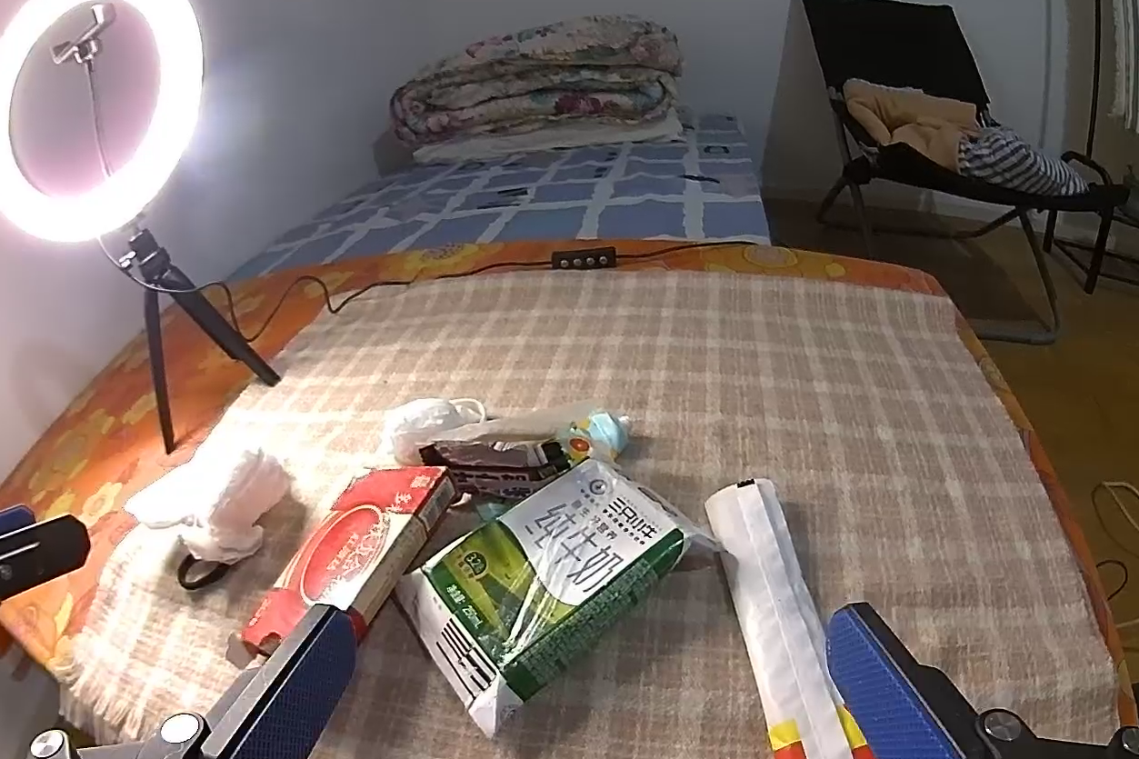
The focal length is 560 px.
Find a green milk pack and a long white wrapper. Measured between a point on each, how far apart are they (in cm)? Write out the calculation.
Green milk pack: at (510, 603), depth ≈ 24.1 cm
Long white wrapper: at (777, 614), depth ≈ 23.6 cm
Offset in the image plane ≈ 12.1 cm
Depth offset = 24.1 - 23.6 = 0.5 cm
Distance = sqrt(offset in the image plane^2 + depth offset^2) = sqrt(12.1^2 + 0.5^2) = 12.1 cm
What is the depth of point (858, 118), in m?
0.978
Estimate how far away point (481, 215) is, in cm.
84.6
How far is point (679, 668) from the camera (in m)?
0.236
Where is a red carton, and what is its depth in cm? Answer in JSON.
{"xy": [384, 516], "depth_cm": 27.9}
